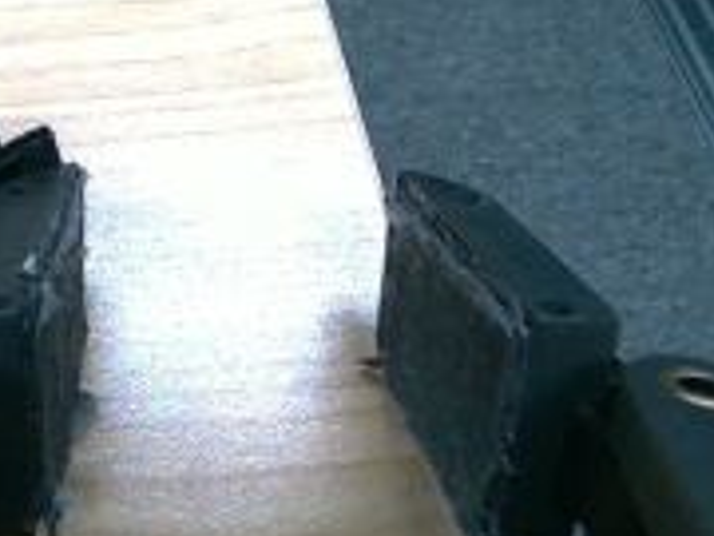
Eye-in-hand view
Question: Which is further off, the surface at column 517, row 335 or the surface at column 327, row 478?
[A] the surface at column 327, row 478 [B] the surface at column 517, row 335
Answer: A

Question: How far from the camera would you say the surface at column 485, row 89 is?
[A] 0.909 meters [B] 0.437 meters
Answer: A

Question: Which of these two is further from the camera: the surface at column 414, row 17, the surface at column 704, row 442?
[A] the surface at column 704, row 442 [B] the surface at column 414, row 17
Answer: B

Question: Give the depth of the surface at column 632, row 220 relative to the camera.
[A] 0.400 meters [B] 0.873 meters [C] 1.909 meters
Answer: B

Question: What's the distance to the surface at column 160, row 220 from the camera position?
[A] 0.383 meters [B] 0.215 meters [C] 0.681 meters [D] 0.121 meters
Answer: D

